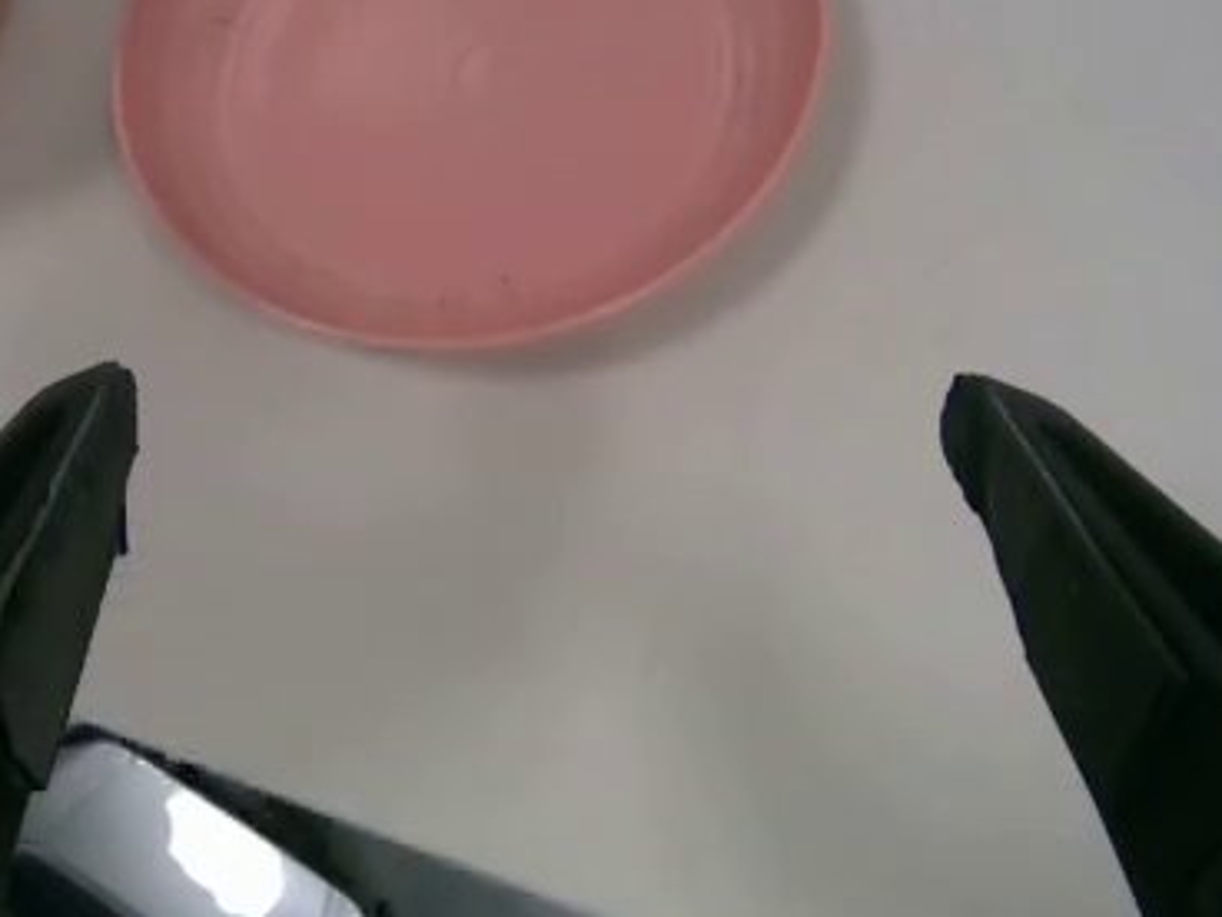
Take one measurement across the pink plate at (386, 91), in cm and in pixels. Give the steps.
True span ≈ 18.7 cm
Opposite edges: (117, 91), (818, 91)
Apparent span = 818 - 117 = 701 px
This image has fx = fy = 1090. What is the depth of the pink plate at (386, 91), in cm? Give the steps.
Distance = focal length * true span / apparent span = 1090 * 18.7 / 701 = 29.1 cm
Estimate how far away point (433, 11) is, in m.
0.325
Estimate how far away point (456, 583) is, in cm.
26.6
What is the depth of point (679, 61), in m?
0.307
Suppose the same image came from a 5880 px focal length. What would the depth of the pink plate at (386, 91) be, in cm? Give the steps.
Distance = focal length * true span / apparent span = 5880 * 18.7 / 701 = 156.9 cm
